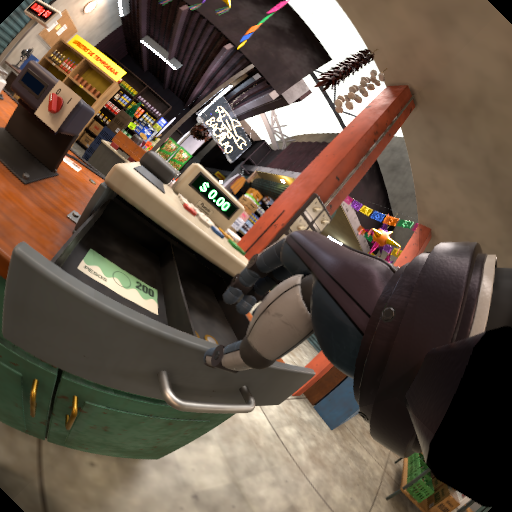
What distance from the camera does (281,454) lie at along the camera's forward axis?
1066 millimetres

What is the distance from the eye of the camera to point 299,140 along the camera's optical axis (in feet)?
42.579

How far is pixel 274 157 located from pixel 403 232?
4805 mm

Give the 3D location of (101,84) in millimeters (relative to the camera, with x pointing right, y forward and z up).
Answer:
(-2141, 1591, 2376)

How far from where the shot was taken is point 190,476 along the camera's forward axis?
22.30 inches

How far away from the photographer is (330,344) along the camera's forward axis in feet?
0.195

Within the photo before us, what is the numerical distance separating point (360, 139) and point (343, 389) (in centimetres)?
258.5

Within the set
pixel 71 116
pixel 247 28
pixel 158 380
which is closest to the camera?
pixel 158 380

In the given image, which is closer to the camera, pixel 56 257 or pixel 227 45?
pixel 56 257

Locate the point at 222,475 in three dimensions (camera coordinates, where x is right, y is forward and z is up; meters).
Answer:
(-0.183, 0.669, -1.199)

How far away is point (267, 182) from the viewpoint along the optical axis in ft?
18.811

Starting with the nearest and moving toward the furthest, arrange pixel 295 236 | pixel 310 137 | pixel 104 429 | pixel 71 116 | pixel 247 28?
1. pixel 295 236
2. pixel 71 116
3. pixel 104 429
4. pixel 247 28
5. pixel 310 137

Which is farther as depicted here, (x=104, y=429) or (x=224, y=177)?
(x=224, y=177)

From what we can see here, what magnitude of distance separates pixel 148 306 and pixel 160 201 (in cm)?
16.1

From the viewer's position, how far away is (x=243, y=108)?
3.268 meters

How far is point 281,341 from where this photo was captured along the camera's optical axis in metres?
0.077

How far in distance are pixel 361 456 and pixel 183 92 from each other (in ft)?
27.353

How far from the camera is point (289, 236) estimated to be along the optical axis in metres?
0.115

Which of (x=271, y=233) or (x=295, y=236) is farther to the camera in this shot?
(x=271, y=233)

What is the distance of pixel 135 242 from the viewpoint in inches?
15.49

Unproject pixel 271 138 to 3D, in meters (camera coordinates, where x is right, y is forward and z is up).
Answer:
(0.916, 10.942, 6.946)

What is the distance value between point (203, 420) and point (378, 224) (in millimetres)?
5901

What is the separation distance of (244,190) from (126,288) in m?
8.334
